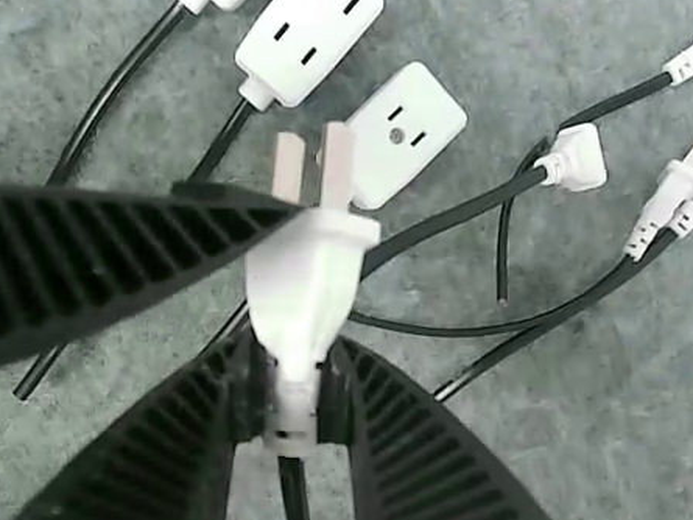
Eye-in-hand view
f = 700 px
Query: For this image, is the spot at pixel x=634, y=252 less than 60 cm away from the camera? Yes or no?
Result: yes
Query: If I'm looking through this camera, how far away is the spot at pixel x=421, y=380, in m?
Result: 0.269
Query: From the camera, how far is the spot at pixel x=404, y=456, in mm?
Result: 98
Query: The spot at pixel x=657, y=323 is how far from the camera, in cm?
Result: 28.0
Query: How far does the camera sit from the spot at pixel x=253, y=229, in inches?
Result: 3.9
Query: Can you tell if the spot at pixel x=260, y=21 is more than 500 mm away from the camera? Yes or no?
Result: no
